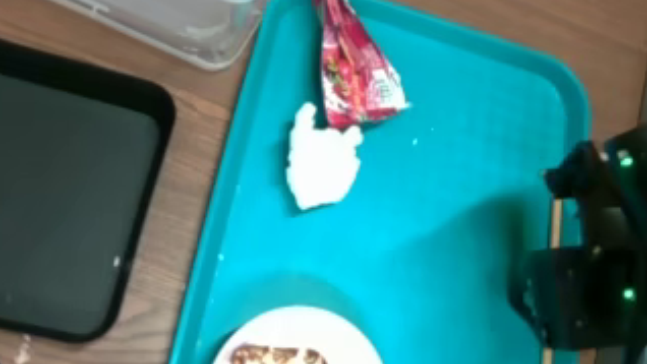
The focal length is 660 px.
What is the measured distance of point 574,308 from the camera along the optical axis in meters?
0.42

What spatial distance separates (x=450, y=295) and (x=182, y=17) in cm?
29.7

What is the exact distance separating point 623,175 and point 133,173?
12.91 inches

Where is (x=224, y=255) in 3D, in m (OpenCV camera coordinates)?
(-0.072, 0.053, 0.485)

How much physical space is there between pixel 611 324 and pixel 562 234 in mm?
157

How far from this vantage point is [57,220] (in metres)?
0.46

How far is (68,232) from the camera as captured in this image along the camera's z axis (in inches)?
18.14

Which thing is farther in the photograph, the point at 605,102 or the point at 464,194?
the point at 605,102

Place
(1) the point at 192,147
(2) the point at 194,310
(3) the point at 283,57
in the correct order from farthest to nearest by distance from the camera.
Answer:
(3) the point at 283,57
(1) the point at 192,147
(2) the point at 194,310

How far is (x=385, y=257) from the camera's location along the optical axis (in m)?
0.52

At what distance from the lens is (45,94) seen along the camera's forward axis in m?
0.48

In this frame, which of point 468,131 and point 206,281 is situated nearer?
point 206,281

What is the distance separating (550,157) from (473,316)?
0.538 ft

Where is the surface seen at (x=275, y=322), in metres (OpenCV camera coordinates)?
(-0.033, 0.096, 0.457)

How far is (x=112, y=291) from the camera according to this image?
1.500ft

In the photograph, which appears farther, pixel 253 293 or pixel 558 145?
pixel 558 145

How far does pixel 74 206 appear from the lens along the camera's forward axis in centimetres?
46.7

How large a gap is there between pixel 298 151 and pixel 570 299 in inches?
8.57

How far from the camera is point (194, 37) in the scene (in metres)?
0.51

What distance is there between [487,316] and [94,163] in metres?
0.32

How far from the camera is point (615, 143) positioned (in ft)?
1.20

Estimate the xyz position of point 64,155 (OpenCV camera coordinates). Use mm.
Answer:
(-186, -19, 475)

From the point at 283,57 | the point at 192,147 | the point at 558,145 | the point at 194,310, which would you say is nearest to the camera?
the point at 194,310
